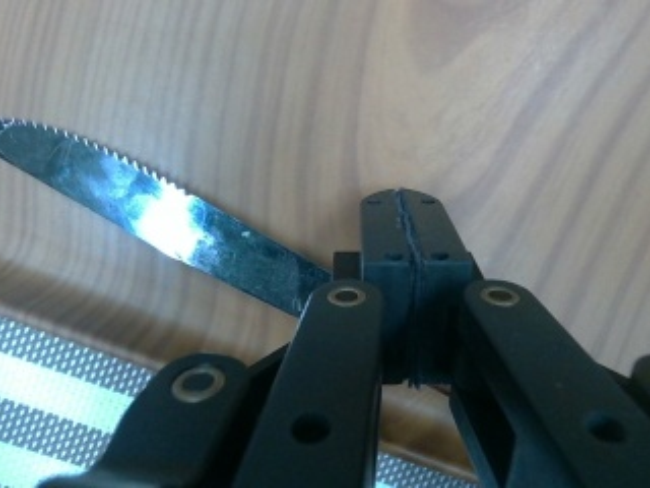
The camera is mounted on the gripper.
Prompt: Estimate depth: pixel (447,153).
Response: 0.104 meters

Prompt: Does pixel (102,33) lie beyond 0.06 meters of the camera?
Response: yep

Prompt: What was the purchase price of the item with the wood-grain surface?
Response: The photo cannot show that.

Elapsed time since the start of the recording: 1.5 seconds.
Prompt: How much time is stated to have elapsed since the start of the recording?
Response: 1.5 seconds

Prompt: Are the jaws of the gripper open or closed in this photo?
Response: They appear closed.

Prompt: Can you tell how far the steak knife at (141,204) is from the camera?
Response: 0.106 meters

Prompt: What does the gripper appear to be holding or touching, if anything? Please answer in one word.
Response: Knife

